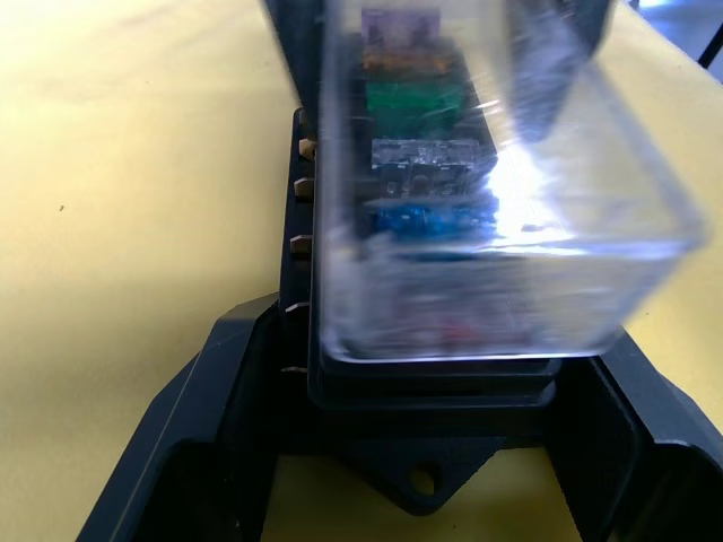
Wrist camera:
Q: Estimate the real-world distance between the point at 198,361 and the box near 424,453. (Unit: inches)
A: roughly 1.5 inches
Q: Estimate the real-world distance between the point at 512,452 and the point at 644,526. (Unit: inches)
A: roughly 1.0 inches
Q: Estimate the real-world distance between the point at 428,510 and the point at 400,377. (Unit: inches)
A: roughly 1.0 inches
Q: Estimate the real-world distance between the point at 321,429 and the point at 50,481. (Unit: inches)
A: roughly 1.9 inches
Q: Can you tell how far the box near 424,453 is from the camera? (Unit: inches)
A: roughly 2.8 inches
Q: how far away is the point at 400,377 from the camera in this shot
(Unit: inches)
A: roughly 2.5 inches
